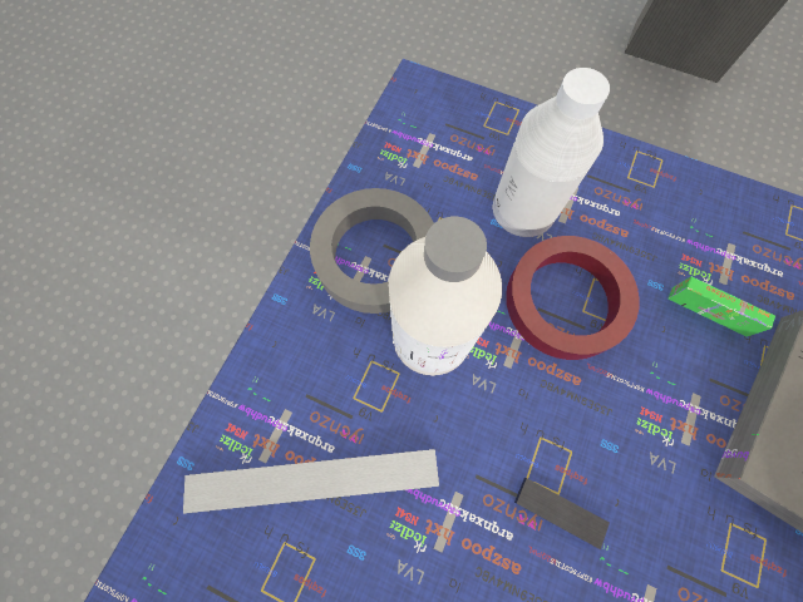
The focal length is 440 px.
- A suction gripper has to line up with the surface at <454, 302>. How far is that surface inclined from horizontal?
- 60 degrees
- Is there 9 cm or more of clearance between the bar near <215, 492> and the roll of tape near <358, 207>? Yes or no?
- Yes
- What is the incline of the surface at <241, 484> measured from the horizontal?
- 0 degrees
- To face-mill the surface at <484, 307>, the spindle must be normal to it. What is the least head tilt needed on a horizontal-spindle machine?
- 30 degrees
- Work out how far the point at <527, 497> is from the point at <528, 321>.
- 14 cm
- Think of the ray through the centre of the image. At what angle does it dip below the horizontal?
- 71 degrees
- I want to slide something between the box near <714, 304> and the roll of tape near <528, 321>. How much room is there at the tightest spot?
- 4 cm
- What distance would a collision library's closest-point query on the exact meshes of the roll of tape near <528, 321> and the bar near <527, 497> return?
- 10 cm
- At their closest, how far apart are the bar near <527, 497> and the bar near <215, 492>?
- 6 cm
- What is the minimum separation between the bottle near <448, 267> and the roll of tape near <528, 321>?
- 4 cm
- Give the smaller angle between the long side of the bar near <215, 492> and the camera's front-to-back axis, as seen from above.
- 85 degrees
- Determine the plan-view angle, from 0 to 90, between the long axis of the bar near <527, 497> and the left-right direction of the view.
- 28 degrees
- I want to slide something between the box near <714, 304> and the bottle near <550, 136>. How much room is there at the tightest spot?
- 12 cm
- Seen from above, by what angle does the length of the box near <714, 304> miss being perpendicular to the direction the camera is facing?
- 30 degrees
